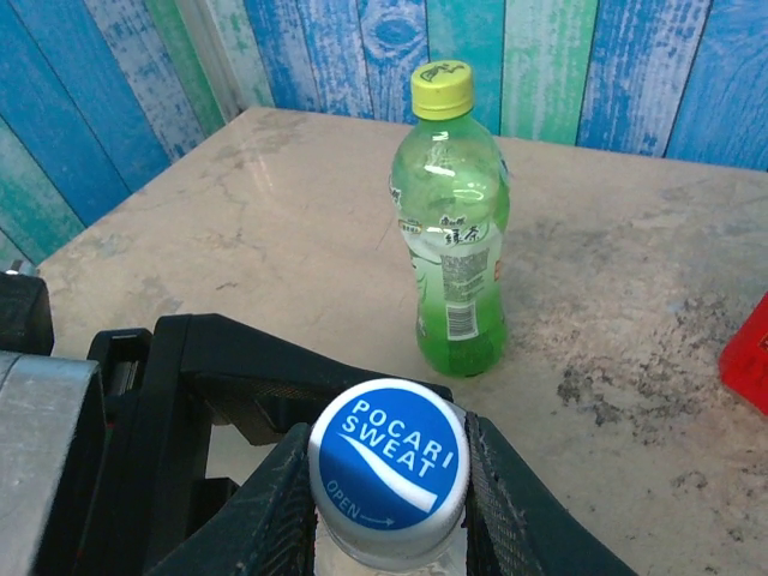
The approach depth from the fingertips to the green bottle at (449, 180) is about 16.6 cm.
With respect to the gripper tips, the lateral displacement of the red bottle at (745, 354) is 22.2 cm to the right.
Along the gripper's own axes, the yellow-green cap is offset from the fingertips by 2.2 cm to the right, 5.5 cm up and 16.2 cm forward.
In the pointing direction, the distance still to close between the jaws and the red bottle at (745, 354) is 17.1 cm.
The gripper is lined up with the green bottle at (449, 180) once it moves 2.9 cm to the right and 1.0 cm up.
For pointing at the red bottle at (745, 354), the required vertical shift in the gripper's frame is down.
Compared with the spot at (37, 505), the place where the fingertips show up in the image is higher.
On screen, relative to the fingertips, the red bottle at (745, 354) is higher.
